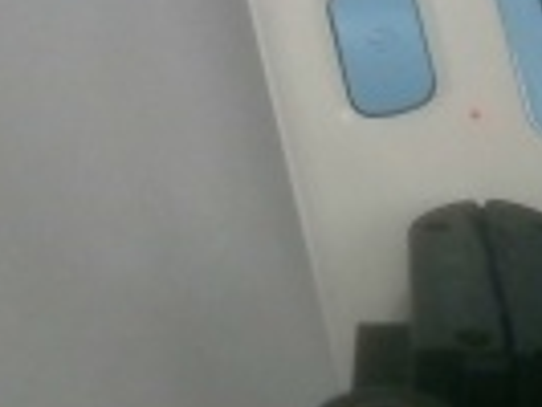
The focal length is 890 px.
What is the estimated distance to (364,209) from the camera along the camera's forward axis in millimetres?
112

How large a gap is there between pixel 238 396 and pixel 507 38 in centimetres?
7.0

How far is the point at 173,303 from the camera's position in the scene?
0.144 meters

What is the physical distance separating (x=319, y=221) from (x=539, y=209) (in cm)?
2.8

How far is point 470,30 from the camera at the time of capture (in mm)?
111

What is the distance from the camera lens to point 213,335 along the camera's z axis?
0.468 feet

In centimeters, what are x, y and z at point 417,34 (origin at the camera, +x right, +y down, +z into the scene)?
(1.9, -2.2, 11.2)

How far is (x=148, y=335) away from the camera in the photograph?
0.144 meters

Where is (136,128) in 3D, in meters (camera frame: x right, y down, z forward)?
(-0.021, -0.012, 0.147)

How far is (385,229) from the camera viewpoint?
11.1cm

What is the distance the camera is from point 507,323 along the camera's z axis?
76mm

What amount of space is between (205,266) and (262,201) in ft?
0.045

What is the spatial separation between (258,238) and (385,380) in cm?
6.4

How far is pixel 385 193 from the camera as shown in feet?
0.366

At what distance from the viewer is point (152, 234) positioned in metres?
0.145

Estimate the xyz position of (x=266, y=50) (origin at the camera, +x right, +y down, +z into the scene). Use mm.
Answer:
(0, -20, 116)
